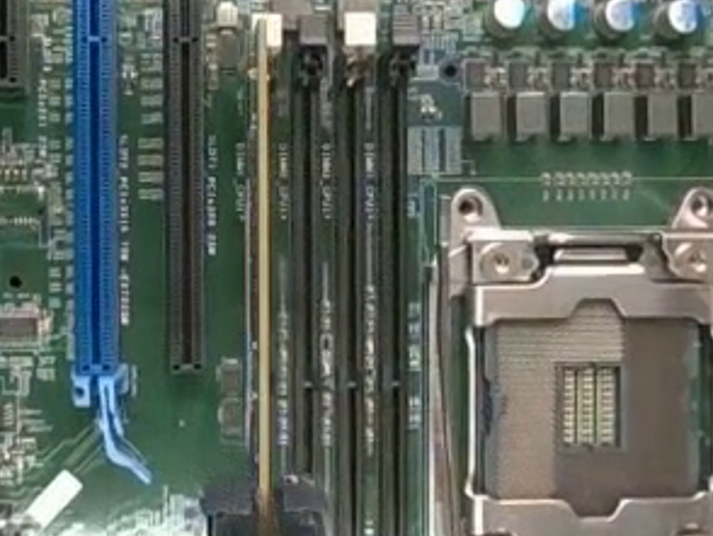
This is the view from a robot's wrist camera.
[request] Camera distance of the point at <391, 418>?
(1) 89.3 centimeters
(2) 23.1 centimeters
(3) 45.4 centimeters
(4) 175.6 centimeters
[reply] 2
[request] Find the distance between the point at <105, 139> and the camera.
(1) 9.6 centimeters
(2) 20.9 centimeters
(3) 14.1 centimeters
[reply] 2
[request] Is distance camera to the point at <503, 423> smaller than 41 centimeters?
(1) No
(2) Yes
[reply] 2
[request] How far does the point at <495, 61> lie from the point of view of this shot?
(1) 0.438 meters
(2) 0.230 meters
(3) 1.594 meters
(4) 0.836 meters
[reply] 2
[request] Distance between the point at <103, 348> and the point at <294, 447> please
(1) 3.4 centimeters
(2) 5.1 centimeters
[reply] 2
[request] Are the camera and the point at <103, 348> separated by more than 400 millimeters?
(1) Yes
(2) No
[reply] 2
